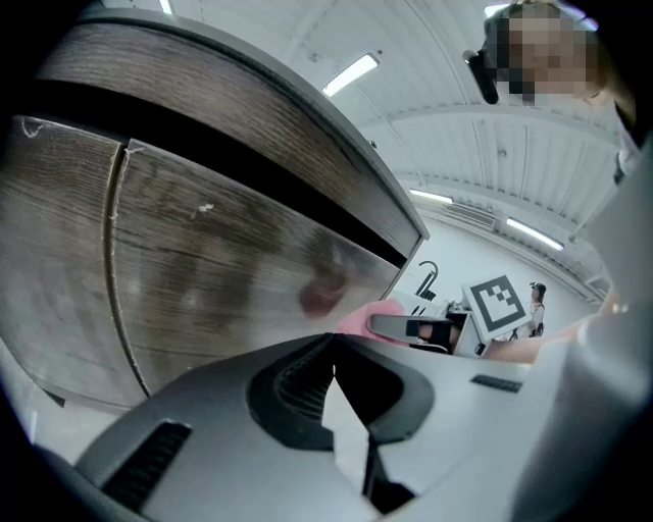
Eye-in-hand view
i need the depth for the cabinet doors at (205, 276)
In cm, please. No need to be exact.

11 cm.

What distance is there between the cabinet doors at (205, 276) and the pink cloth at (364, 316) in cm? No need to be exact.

20 cm.

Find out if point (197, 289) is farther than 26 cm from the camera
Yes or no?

No.

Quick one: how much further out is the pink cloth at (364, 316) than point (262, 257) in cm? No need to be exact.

8 cm.

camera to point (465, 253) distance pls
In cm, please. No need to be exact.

307 cm.

